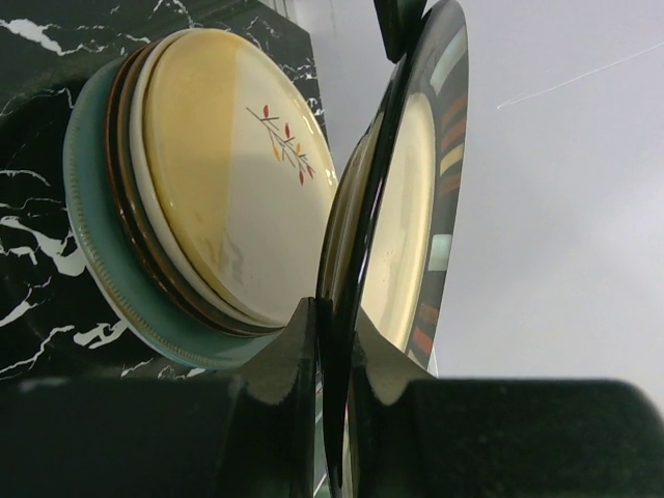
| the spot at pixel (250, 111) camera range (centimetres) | 28.9 |
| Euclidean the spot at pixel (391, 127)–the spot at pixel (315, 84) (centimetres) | 52.5 |
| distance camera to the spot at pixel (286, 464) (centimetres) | 6.0 |
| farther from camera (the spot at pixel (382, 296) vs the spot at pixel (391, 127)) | spot at pixel (382, 296) |
